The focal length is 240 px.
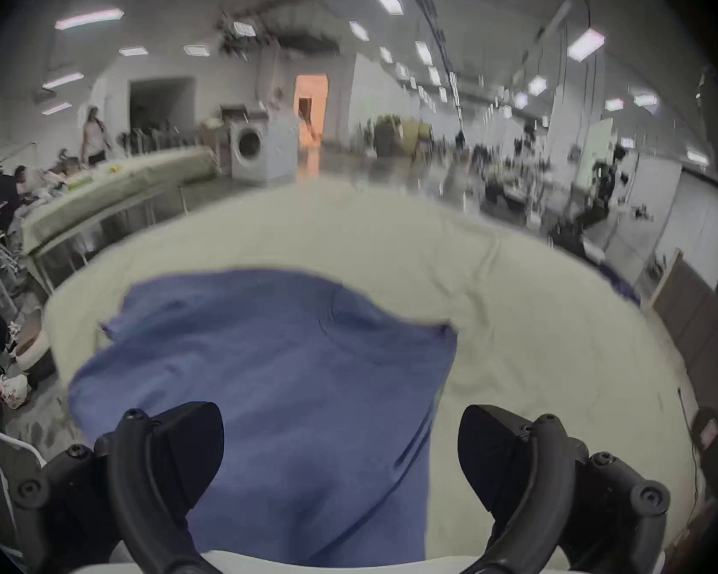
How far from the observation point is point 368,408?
0.715ft

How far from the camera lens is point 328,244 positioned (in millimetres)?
483

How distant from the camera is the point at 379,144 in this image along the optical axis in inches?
228.29

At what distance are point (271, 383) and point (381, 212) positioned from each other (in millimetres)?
595

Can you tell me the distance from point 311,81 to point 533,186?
247.76 inches

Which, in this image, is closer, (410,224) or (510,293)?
(510,293)

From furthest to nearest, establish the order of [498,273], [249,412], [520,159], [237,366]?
[520,159] > [498,273] > [237,366] > [249,412]

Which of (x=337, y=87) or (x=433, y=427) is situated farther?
(x=337, y=87)

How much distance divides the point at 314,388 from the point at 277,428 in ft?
0.185

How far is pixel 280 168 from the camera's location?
8.067ft

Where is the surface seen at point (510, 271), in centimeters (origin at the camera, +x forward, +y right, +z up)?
(53.2, 37.4, 4.0)

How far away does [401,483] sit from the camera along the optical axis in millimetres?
162

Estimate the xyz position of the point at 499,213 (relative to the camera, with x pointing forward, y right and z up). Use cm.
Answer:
(317.6, 211.2, 110.2)

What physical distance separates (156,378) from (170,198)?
5.125ft

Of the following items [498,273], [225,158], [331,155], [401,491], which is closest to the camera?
[401,491]

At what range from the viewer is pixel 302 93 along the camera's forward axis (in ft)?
18.147

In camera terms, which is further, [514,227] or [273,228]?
[514,227]

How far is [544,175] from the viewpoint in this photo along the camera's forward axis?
9.224 feet

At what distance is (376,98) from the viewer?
18.139 feet

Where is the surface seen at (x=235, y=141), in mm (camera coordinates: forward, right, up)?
(2190, -1354, 1651)

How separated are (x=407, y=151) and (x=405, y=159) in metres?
0.461

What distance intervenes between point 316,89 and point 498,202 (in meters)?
5.805

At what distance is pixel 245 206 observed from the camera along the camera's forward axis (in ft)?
2.035
